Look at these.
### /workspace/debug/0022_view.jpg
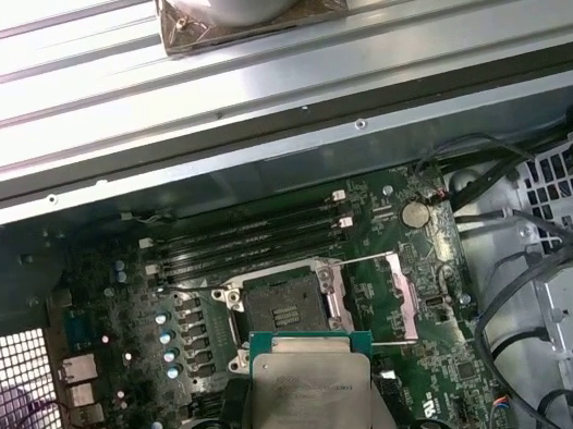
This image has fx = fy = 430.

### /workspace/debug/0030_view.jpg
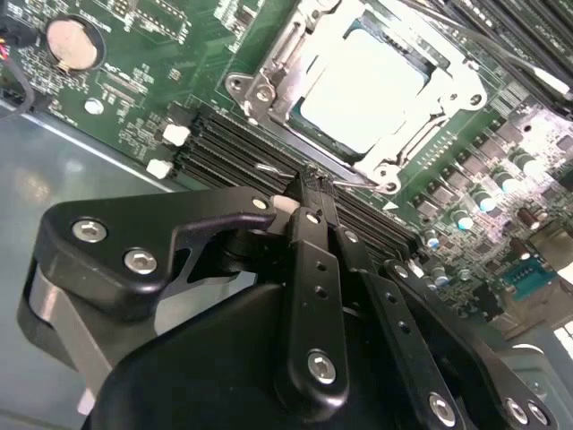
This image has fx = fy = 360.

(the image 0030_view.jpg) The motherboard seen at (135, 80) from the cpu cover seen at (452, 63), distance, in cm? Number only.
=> 14.0
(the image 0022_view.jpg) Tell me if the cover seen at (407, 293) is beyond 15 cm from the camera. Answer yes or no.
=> yes
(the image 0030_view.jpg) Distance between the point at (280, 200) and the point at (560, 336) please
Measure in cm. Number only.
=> 17.8
